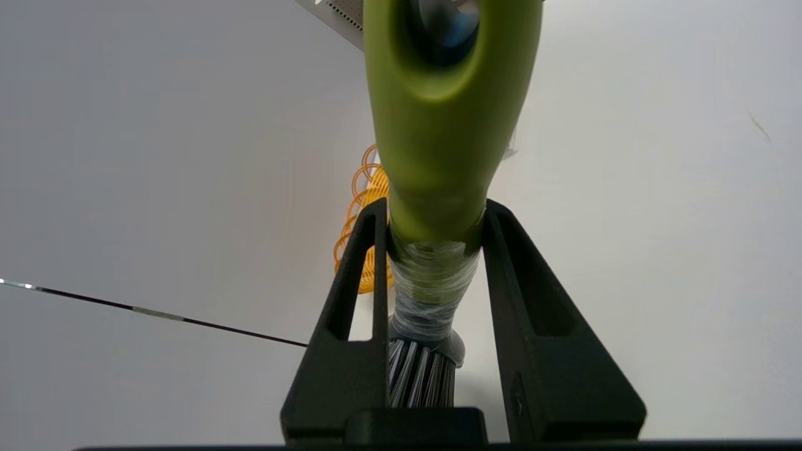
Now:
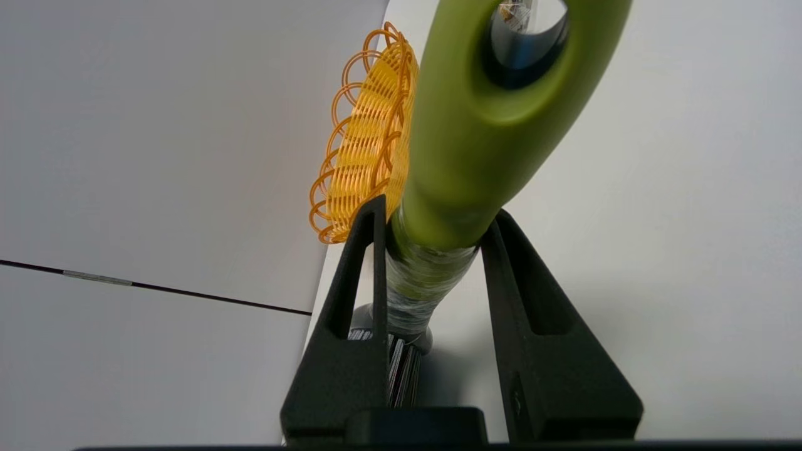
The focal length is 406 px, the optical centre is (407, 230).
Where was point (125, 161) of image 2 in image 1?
[186, 218]
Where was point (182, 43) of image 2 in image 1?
[236, 125]
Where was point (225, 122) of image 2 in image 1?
[264, 188]
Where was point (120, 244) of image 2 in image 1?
[177, 286]
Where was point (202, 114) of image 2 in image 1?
[247, 181]
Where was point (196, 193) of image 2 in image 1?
[238, 245]
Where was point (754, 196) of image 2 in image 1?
[639, 287]
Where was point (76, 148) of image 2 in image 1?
[151, 208]
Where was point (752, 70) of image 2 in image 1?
[640, 211]
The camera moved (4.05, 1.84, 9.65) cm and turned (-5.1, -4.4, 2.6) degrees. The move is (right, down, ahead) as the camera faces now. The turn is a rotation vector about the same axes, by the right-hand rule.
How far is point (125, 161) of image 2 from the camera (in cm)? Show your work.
In image 1: (186, 218)
Lens distortion: small
With the camera's turn undone = (186, 218) rotated by (5.1, 4.4, -2.6) degrees = (223, 192)
Shift in x = 223 - 125 = 98 px
Pixels from centre = 223 - 407 = -184 px
Depth = (focal length × move right - pixels from centre × move ahead) / shift = (406 × 4.05 - (-184) × 9.65) / 98 = (1644.3 - (-1775.6)) / 98 = 3419.9 / 98 = 34.9 cm
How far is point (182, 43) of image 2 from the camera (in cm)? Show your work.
In image 1: (236, 125)
Lens distortion: small
With the camera's turn undone = (236, 125) rotated by (5.1, 4.4, -2.6) degrees = (262, 96)
Shift in x = 262 - 182 = 80 px
Pixels from centre = 262 - 407 = -145 px
Depth = (focal length × move right - pixels from centre × move ahead) / shift = (406 × 4.05 - (-145) × 9.65) / 80 = (1644.3 - (-1399.25)) / 80 = 3043.55 / 80 = 38.0 cm
